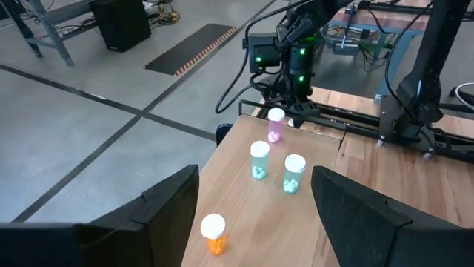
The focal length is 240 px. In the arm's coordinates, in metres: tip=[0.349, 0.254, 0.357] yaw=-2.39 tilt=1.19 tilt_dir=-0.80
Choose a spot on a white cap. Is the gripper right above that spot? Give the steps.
White cap: at (212, 223)
Spot straight below the gripper: below the image
Error right in the image ≈ -0.045 m
Error up in the image ≈ 0.063 m
Image right, in the arm's axes = (cos(yaw), sin(yaw)) = (cos(-2.39), sin(-2.39)) = (-0.731, -0.683)
Image up, in the arm's axes = (-sin(yaw), cos(yaw)) = (0.683, -0.731)
Move = error right × image right + error up × image up = -0.045 × (-0.731, -0.683) + 0.063 × (0.683, -0.731) = (0.076, -0.015) m
New position = tip + move = (0.349, 0.254) + (0.076, -0.015) = (0.425, 0.239) m
Length of the move = √(0.076² + (-0.015)²) = 0.077 m
Lined up (within 0.02 m)? 0.077 ≥ 0.02, so no
